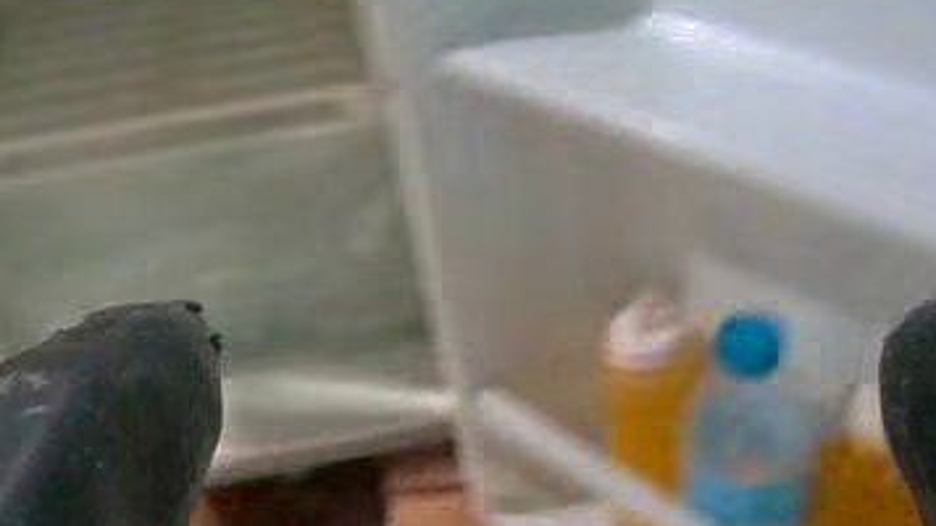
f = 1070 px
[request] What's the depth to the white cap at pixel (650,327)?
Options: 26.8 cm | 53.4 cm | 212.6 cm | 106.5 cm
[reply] 53.4 cm
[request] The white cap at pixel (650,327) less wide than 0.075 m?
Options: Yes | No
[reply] Yes
